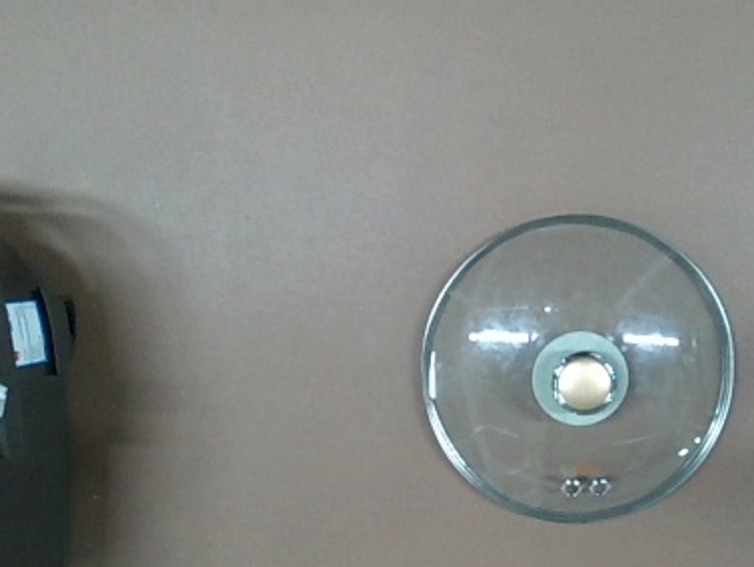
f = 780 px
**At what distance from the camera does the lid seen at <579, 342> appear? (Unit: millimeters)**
569 mm

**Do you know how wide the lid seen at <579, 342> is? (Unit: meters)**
0.239 m

